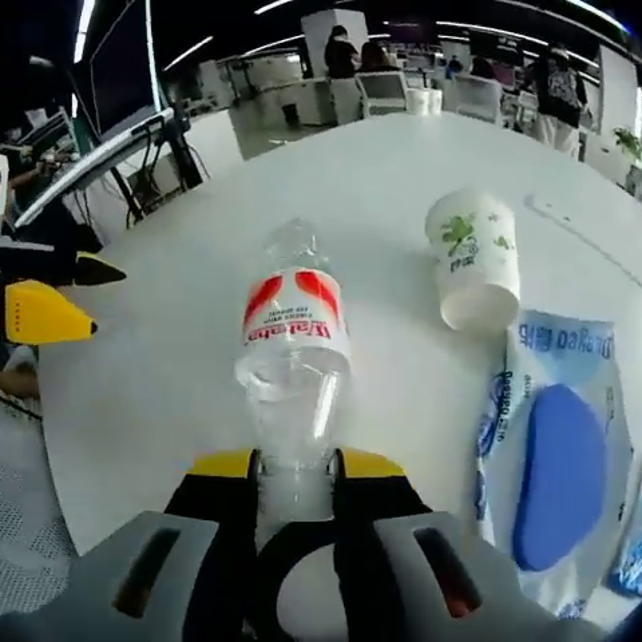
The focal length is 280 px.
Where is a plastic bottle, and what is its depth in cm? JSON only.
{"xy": [293, 368], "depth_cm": 11.8}
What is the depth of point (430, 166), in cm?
33.0
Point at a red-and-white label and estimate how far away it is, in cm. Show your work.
Pixel: (293, 306)
Opposite edges: (246, 305), (343, 314)
Size in pixels = √((343 - 246)² + (314 - 305)²) = 97 px
Real size ≈ 4.8 cm
Distance = focal length × real size / size in pixels = 280 × 4.8 / 97 = 13.9 cm
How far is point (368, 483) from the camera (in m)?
0.078
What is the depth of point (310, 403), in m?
0.114
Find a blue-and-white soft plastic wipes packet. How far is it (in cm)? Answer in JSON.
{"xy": [534, 367], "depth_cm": 12.6}
